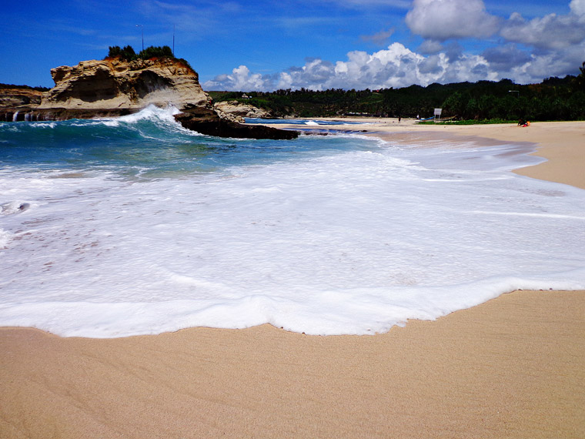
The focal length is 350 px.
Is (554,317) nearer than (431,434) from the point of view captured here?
No

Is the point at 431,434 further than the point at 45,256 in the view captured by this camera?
No

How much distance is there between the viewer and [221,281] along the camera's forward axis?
9.82 feet

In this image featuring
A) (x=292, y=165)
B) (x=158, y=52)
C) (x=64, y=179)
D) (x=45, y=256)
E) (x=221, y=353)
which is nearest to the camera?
(x=221, y=353)

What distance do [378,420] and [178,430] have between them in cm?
88

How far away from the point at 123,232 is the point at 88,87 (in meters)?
29.5

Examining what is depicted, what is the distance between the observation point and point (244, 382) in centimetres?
181

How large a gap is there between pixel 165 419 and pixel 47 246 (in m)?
3.17

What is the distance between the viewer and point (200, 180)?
800cm

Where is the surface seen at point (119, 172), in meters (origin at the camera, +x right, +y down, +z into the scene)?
(-4.56, -1.25, 9.29)

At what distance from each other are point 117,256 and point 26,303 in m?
0.95

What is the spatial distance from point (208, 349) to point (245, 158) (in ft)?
38.3

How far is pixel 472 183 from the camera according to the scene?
7.26 metres

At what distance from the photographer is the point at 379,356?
202 cm

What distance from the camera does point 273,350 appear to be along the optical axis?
2098mm

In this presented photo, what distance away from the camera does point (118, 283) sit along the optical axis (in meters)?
2.97

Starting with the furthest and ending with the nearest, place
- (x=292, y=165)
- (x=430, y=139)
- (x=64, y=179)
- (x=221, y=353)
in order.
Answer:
(x=430, y=139) > (x=292, y=165) > (x=64, y=179) > (x=221, y=353)

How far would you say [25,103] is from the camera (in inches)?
1294

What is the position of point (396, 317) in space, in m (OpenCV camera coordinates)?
(0.72, 0.68, 2.44)

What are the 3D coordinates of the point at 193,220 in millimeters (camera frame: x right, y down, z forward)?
(-1348, 16, 4801)

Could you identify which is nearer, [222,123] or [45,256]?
[45,256]

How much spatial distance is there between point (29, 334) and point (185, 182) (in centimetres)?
574

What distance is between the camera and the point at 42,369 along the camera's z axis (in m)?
1.91
